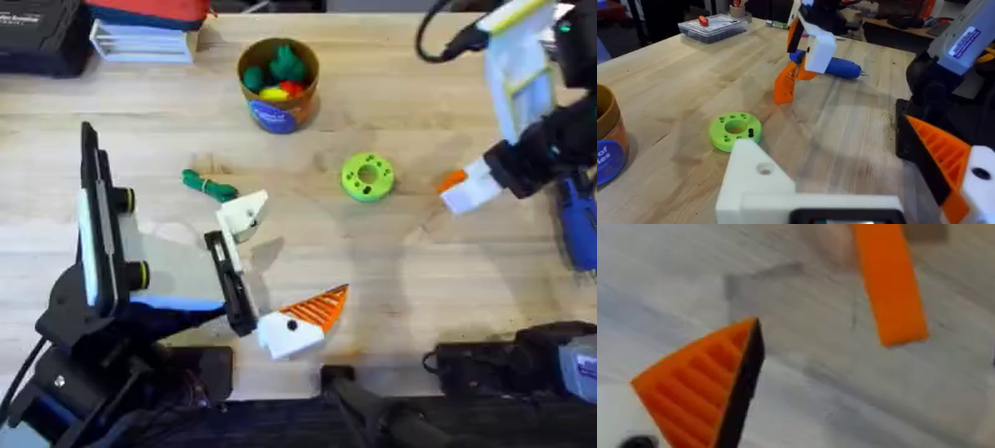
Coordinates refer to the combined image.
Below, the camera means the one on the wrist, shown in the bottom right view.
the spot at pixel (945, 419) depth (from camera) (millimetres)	318
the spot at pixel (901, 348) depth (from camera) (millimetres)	296
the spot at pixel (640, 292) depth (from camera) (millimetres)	284
